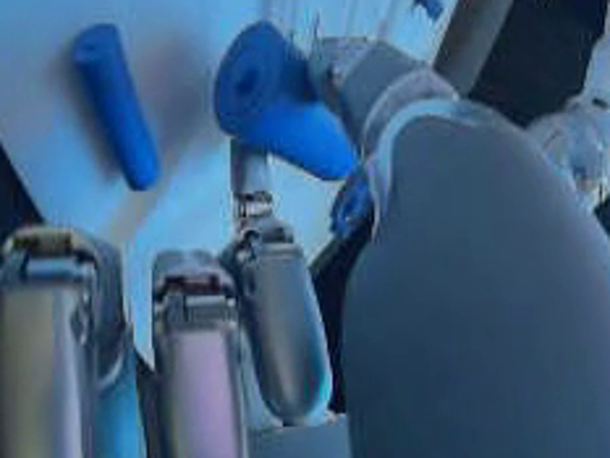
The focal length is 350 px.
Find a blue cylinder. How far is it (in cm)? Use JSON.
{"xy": [116, 103], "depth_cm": 8.9}
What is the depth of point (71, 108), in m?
0.092
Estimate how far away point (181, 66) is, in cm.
12.3
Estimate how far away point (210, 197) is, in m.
0.185
